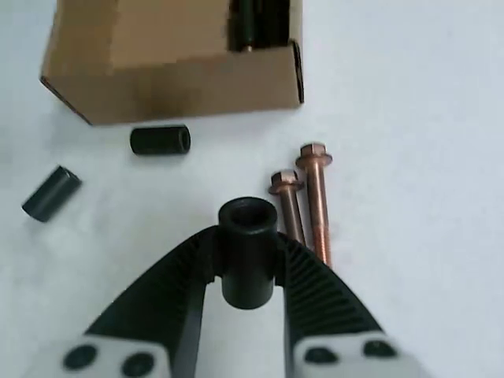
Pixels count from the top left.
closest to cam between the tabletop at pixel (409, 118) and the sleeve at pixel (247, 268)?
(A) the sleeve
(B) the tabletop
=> A
